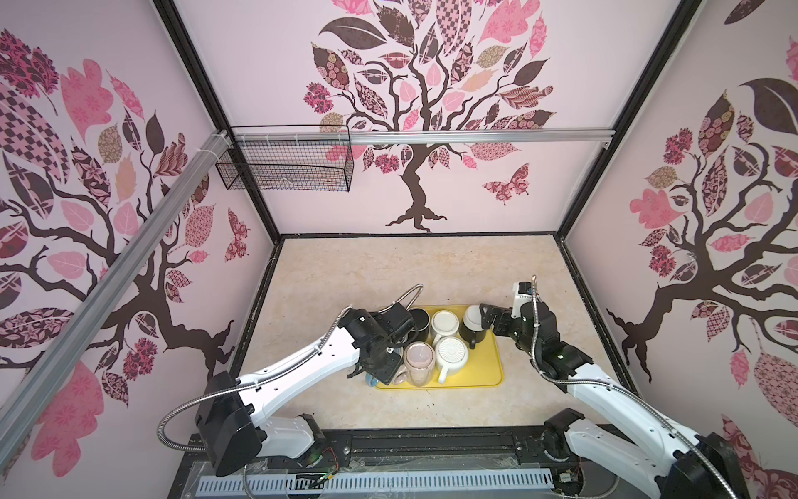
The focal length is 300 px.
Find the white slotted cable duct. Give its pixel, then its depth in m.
(511, 477), 0.719 m
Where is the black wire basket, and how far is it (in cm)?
(256, 156), 96.6 cm
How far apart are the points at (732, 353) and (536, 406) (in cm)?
43.0
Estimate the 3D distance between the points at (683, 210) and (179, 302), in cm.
126.0
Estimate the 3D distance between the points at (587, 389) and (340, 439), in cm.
58.1
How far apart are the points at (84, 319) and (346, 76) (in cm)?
77.9
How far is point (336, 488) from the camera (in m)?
0.708
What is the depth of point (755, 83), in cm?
58.9
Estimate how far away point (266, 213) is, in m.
1.151
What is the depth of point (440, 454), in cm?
74.7
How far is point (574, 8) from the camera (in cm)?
105.6
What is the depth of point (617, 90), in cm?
87.7
